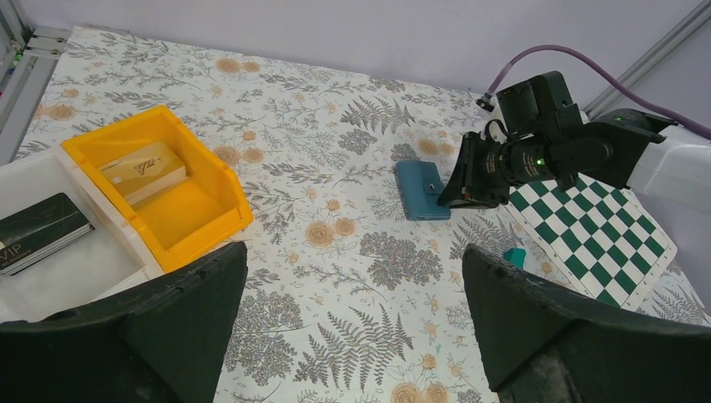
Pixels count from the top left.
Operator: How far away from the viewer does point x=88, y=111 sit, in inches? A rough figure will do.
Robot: Its depth is about 20 in.
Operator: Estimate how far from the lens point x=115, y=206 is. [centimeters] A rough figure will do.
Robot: Roughly 37 cm from the viewpoint.
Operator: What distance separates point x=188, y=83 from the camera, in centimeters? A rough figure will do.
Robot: It's 58 cm away.
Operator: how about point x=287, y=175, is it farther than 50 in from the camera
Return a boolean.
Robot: false
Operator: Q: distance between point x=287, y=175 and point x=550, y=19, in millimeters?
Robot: approx 581 mm
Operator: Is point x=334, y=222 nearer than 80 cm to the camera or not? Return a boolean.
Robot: true
